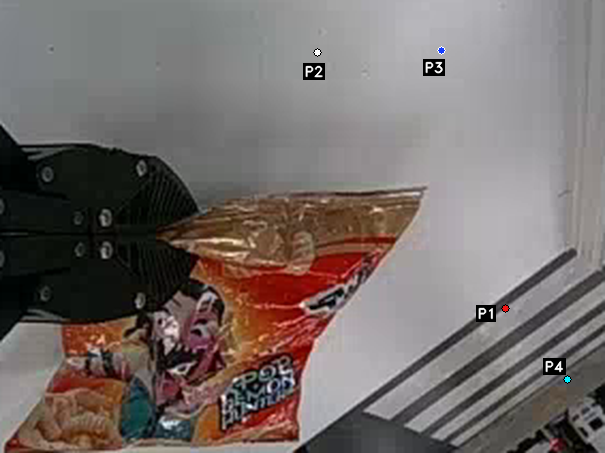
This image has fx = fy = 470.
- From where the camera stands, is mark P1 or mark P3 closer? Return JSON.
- {"result": "mark P3"}
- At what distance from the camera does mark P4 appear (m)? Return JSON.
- {"result_m": 5.8}
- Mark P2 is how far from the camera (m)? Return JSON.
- {"result_m": 0.2}
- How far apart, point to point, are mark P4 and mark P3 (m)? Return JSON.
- {"result_m": 6.8}
